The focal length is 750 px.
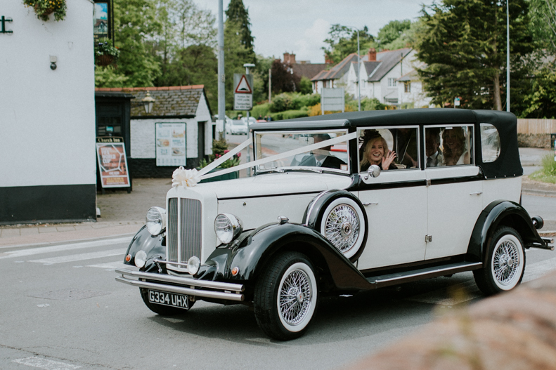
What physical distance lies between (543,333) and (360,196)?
603cm

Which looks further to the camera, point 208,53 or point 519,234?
point 208,53

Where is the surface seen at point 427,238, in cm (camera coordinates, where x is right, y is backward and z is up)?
(163, -813, -59)

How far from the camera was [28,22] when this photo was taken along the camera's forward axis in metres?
15.7

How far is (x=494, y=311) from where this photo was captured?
1688 mm

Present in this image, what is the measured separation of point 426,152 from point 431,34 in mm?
50637

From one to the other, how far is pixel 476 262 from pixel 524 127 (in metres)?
46.6

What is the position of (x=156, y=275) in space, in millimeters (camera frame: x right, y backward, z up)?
(-1163, -7186, -868)

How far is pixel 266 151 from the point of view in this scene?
28.3ft

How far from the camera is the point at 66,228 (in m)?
15.6

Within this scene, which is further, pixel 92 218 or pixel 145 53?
pixel 145 53

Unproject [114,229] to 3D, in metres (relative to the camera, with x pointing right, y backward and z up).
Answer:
(-3.37, -15.48, -0.91)

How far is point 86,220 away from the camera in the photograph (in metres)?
16.5

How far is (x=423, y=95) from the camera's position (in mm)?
61363

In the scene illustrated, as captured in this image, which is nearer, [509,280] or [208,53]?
[509,280]

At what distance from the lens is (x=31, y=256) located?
39.5ft

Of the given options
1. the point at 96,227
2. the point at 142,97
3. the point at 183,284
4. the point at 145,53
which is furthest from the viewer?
the point at 145,53

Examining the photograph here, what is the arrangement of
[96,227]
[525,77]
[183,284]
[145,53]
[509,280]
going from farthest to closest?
[525,77]
[145,53]
[96,227]
[509,280]
[183,284]

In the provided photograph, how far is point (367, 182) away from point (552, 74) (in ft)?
179

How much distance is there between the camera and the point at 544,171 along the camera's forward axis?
2538 centimetres

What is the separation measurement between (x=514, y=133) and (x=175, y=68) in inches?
2077

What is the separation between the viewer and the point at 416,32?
60836mm

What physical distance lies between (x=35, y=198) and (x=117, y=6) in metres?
15.2
